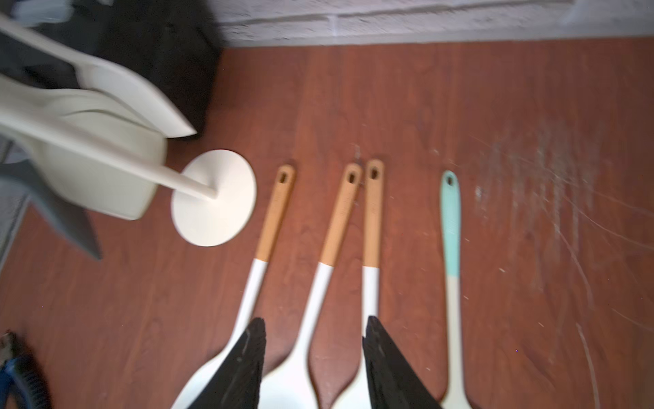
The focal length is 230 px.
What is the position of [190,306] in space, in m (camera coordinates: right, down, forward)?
(-0.174, 0.137, 0.319)

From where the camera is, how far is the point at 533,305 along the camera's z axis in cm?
24.0

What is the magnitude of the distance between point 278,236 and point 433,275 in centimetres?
19.6

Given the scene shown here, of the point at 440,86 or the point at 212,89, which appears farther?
the point at 212,89

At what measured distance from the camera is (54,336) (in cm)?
35.7

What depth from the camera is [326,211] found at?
1.006 ft

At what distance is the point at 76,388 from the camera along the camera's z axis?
331 mm

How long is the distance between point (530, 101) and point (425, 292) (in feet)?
0.845

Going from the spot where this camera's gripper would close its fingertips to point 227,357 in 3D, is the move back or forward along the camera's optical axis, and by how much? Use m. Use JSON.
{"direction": "back", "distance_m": 0.022}

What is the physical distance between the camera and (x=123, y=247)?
14.35 inches

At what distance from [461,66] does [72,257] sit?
66.2 cm

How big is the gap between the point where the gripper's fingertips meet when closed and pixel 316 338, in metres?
0.208

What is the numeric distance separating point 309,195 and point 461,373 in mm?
246

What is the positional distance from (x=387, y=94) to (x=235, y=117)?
236 millimetres

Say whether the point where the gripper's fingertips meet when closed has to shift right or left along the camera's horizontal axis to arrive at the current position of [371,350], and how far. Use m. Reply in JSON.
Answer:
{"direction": "right", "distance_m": 0.020}

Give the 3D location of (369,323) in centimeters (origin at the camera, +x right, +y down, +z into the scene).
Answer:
(2.1, 4.4, 8.9)

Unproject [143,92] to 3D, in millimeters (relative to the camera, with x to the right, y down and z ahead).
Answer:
(-167, -98, 223)

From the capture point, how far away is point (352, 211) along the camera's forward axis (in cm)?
30.0

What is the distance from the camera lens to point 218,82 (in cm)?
39.3

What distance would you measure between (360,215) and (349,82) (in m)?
0.186

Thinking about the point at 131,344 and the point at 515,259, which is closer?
the point at 515,259

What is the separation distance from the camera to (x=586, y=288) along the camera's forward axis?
0.769ft

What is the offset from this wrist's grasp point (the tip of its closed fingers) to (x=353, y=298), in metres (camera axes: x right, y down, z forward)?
(0.045, 0.059, 0.182)

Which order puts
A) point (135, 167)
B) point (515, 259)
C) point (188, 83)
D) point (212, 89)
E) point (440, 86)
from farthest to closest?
point (212, 89)
point (188, 83)
point (440, 86)
point (515, 259)
point (135, 167)

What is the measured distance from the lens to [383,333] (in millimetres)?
81

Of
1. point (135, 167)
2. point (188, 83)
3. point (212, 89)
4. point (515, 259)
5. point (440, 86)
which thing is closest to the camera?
point (135, 167)

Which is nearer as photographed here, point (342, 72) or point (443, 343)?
point (443, 343)
